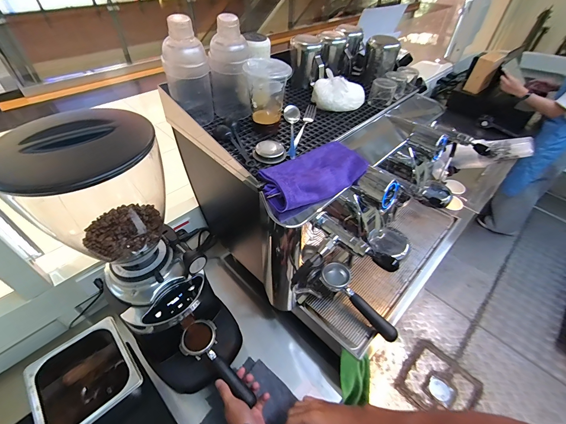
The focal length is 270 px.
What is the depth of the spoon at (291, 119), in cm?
61.1
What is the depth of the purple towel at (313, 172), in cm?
52.0
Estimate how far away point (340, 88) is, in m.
0.674
